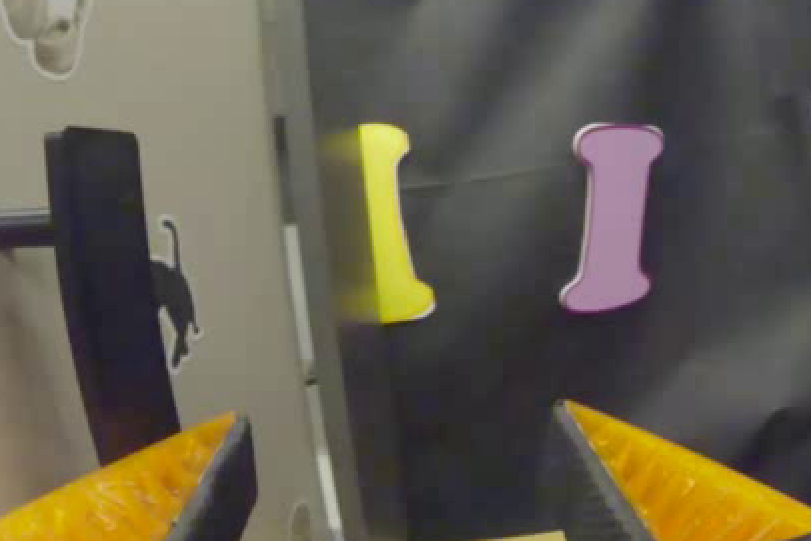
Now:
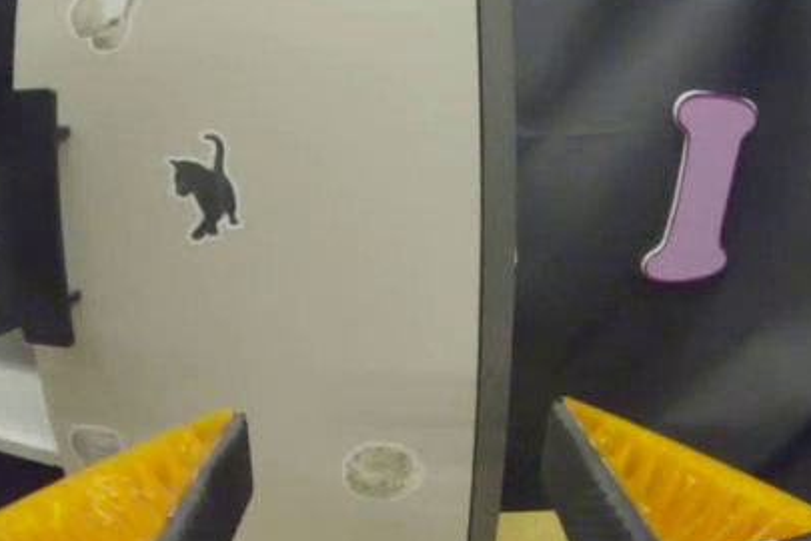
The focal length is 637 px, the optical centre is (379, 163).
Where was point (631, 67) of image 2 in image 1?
[531, 107]
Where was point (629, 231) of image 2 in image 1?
[544, 266]
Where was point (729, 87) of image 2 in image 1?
[632, 116]
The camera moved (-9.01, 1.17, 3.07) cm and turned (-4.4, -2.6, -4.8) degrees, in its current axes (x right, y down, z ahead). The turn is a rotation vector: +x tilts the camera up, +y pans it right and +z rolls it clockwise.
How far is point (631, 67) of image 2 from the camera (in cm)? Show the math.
Match in image 1: (531, 107)
Lens distortion: too large to triangulate
Depth ≈ 83.8 cm
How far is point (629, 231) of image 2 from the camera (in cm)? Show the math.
Match in image 1: (544, 266)
Lens distortion: too large to triangulate
Depth ≈ 85.2 cm
